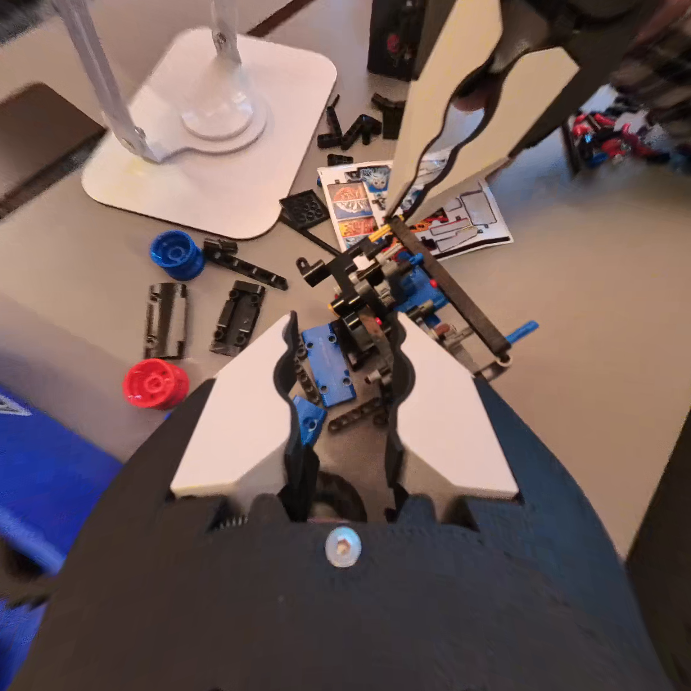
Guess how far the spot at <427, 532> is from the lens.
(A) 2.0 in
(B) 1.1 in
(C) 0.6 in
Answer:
A
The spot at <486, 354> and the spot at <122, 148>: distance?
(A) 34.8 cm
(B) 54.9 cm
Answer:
A
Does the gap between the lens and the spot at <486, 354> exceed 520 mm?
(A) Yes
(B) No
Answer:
B
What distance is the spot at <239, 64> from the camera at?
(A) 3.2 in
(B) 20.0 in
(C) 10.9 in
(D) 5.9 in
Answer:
C
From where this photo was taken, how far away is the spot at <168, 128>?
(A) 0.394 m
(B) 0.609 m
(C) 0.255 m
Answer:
C
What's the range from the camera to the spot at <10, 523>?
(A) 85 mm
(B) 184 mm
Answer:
A
